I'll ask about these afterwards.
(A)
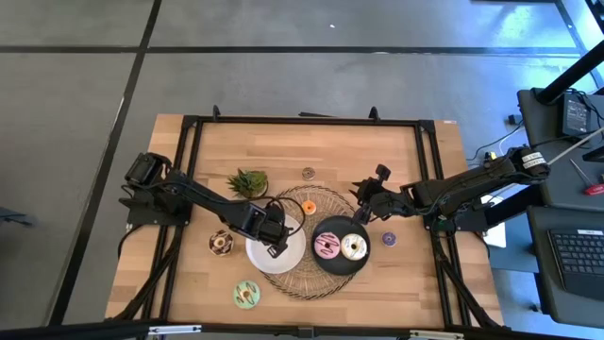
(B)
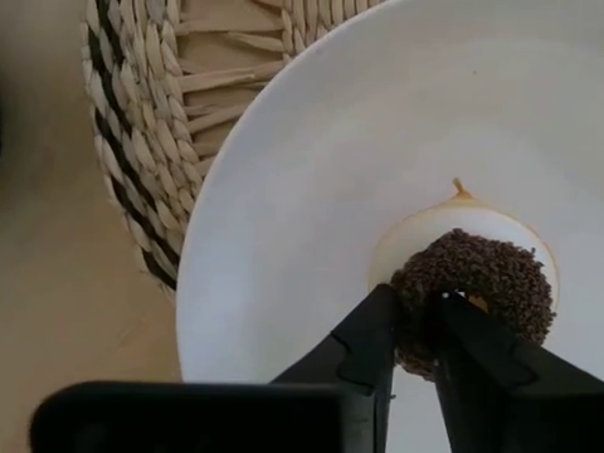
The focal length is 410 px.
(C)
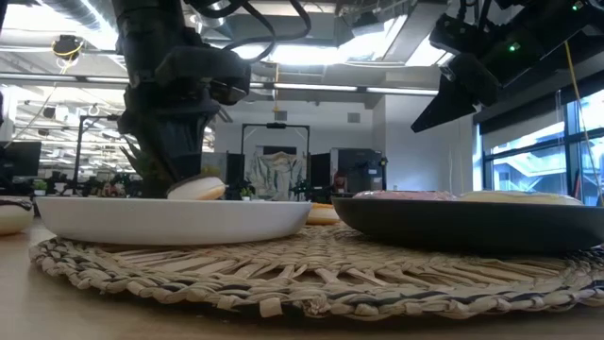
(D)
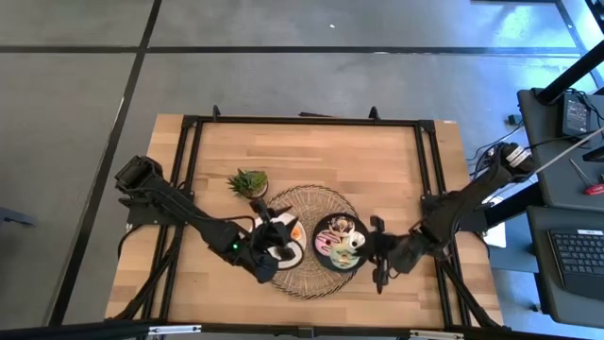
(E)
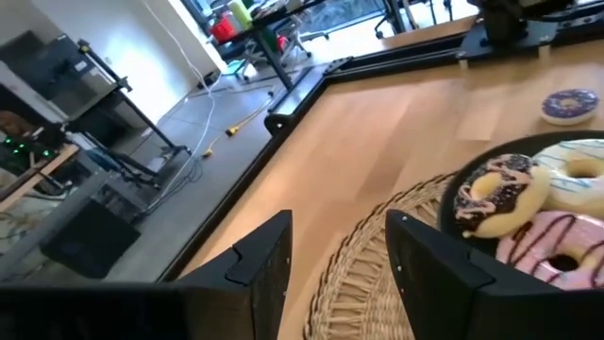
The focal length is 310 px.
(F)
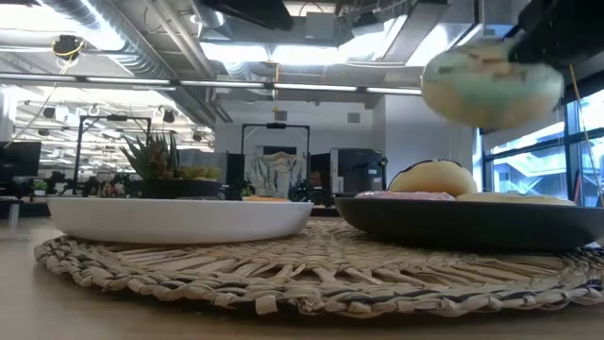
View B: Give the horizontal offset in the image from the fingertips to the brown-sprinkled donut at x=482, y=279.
That's 1.9 centimetres right.

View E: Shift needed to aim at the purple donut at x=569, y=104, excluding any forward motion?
Approximately 28.3 centimetres right and 1.3 centimetres up.

